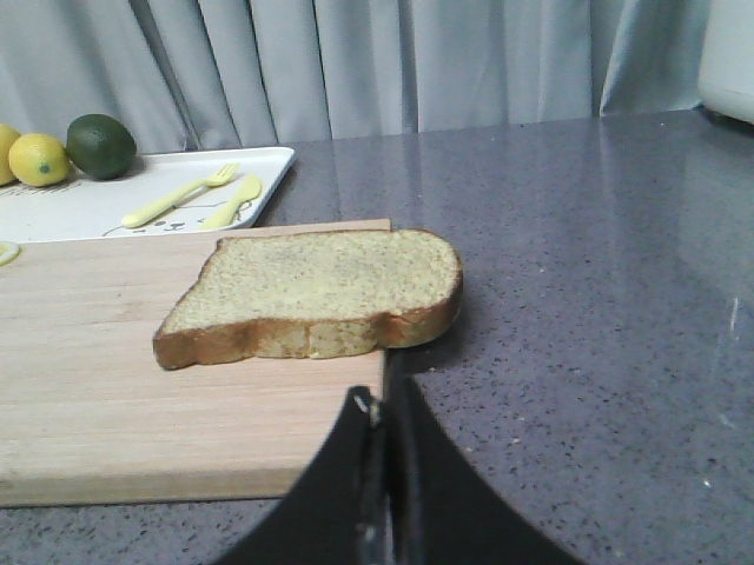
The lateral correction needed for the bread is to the left.
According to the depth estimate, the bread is 28.3 cm from the camera.
